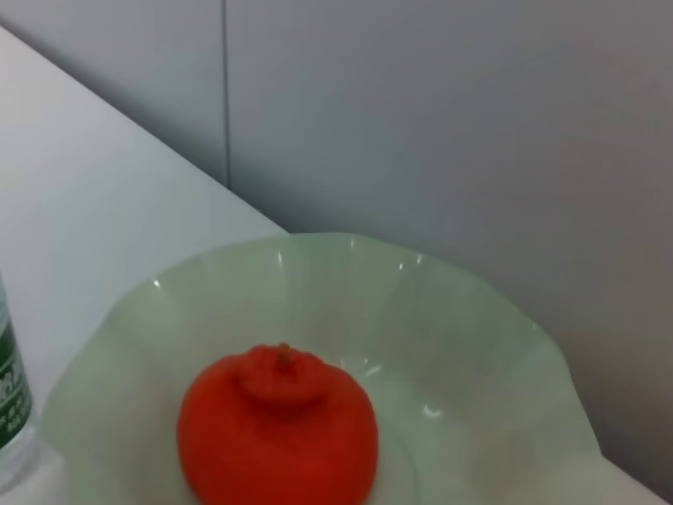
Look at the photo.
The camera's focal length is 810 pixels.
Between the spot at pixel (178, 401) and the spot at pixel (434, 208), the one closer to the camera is the spot at pixel (178, 401).
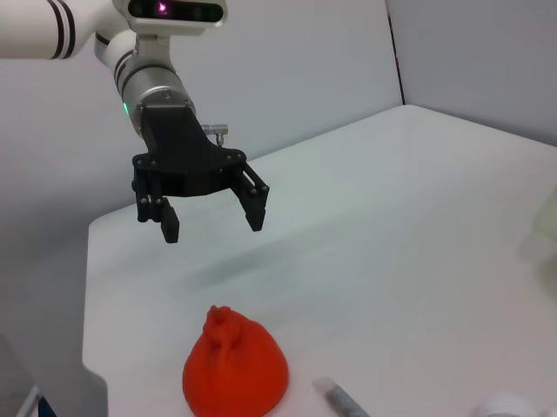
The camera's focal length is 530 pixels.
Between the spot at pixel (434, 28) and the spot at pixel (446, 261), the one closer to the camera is the spot at pixel (446, 261).
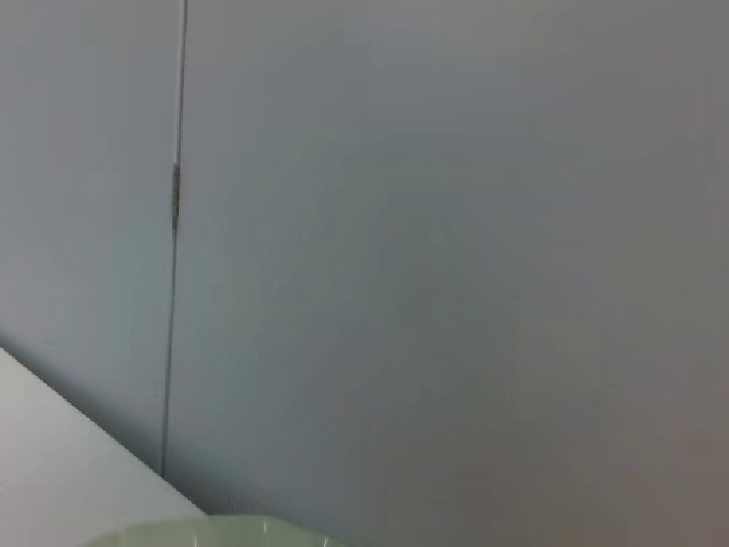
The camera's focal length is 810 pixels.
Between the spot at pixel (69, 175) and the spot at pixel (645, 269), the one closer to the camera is the spot at pixel (645, 269).
